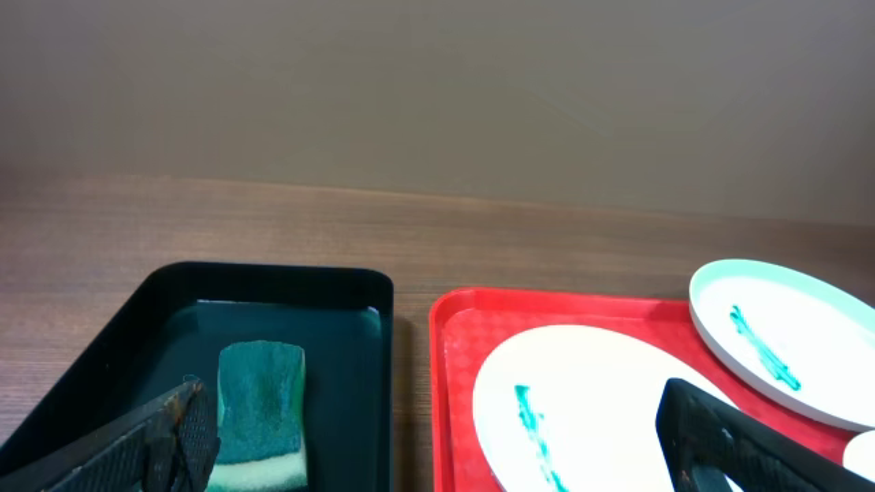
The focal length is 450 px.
Gripper-frame vertical error to the green sponge? Measure in metres. Tell me briefly.

Just 0.124 m down.

i need the depth for the red tray at (x=479, y=315)
Measure in metres. Tell me briefly.

It's 0.391 m away.

Left or right of the claw is the green sponge? Tell me briefly.

Pretty sure it's left.

How far ahead of the fingertips is the green sponge, measured along the gripper's pointing direction? Measure in metres. Tell me briefly.

Approximately 0.087 m.

The plate at (x=785, y=327) vs the small black tray at (x=201, y=306), closer to tool tip? Tell me briefly.

The small black tray.

Test item: indicate whether the red tray at (x=479, y=315) is located left or right of the gripper. Tell me briefly.

The red tray at (x=479, y=315)? right.

